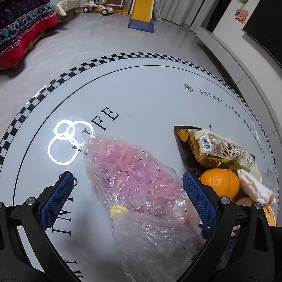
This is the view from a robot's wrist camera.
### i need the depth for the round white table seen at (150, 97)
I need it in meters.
0.223

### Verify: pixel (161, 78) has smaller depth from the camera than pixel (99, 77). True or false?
False

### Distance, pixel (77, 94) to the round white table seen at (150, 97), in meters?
0.122

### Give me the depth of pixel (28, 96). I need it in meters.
0.564

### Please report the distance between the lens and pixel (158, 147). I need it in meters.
0.188

